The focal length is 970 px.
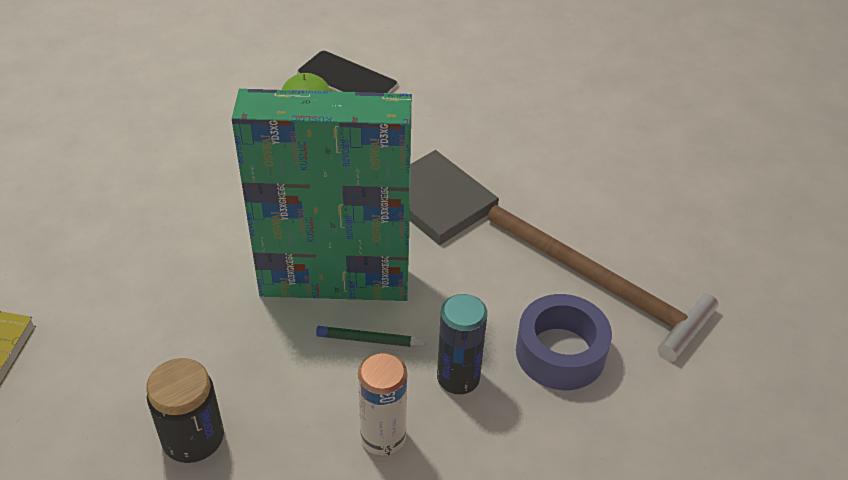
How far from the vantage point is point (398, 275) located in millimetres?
1229

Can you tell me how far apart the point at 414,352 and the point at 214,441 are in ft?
0.883

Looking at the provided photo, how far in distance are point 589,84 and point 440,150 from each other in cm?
30.0

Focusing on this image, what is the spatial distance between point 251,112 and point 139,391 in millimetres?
372

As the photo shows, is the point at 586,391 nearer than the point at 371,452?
No

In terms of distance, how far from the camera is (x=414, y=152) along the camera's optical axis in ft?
4.811

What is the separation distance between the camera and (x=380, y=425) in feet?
3.469

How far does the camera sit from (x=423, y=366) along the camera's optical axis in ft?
3.924

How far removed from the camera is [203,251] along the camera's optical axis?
4.325 feet

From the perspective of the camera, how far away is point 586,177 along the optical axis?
1438mm

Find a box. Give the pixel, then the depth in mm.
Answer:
[326,191], 1123 mm

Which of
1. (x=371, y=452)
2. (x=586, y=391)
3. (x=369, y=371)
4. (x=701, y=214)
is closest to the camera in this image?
(x=369, y=371)

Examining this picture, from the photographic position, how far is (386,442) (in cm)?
108.3

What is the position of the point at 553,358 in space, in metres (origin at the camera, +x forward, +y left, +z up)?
(1.150, -0.154, -0.141)

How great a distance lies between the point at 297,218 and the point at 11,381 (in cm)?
39.9

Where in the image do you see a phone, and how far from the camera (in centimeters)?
(347,75), 157.9 centimeters

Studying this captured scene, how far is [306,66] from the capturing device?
5.225 feet

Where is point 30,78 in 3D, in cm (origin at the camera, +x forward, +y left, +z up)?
(156.7, 63.9, 26.2)

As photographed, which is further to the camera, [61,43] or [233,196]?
[61,43]
